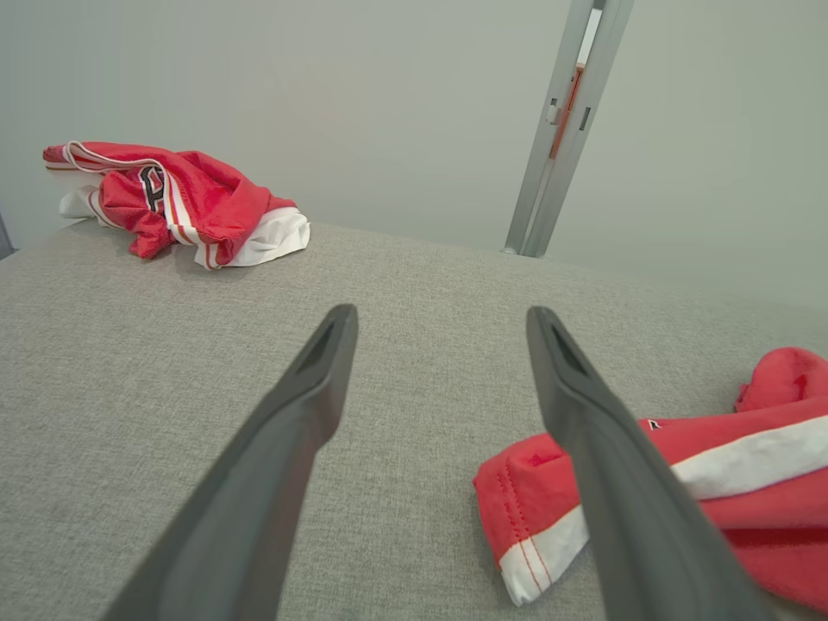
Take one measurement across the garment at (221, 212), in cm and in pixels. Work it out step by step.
Actual size ≈ 20.3 cm
Endpoints: (77, 189), (309, 227)
Size in the image = √((309 - 77)² + (227 - 189)²) = 235 px
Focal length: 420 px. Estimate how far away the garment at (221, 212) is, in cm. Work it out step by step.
Depth = focal length × actual size / size in the image = 420 × 20.3 / 235 = 36.3 cm
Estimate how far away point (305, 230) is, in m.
0.409
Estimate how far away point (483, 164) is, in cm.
70.5
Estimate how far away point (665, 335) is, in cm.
35.3
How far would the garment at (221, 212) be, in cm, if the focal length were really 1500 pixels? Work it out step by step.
Depth = focal length × actual size / size in the image = 1500 × 20.3 / 235 = 129.6 cm
